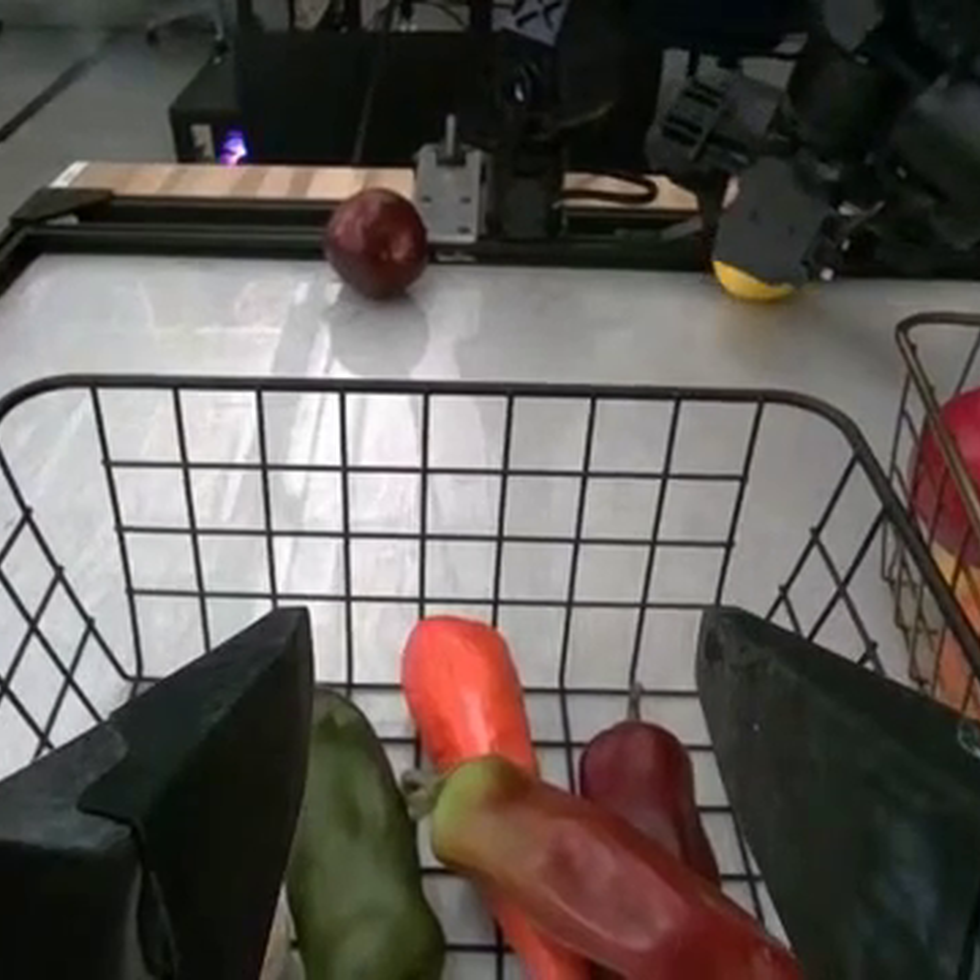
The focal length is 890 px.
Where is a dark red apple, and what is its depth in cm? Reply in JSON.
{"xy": [377, 235], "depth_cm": 56.1}
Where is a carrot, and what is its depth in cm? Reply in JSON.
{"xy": [461, 679], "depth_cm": 30.9}
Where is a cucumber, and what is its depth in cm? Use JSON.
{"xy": [371, 937], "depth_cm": 24.6}
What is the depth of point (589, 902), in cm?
22.5
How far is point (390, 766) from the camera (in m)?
0.325
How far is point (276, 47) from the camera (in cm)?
167.2
